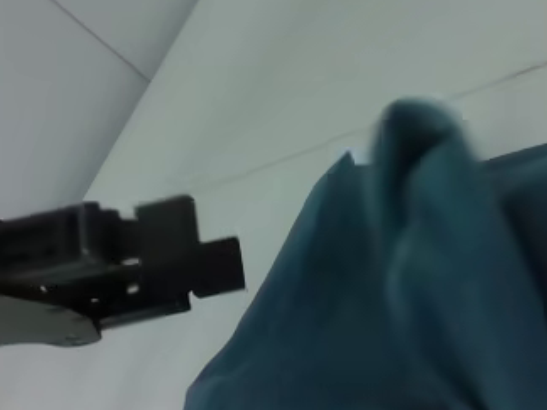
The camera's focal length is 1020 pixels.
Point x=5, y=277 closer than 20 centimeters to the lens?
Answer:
Nope
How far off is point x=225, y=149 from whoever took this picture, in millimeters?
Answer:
800 millimeters
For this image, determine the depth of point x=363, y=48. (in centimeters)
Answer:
71.5 centimeters
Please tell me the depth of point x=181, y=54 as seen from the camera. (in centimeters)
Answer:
109.3 centimeters
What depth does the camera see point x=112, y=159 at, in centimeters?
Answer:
104.5 centimeters
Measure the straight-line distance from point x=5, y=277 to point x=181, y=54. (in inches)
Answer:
30.3 inches
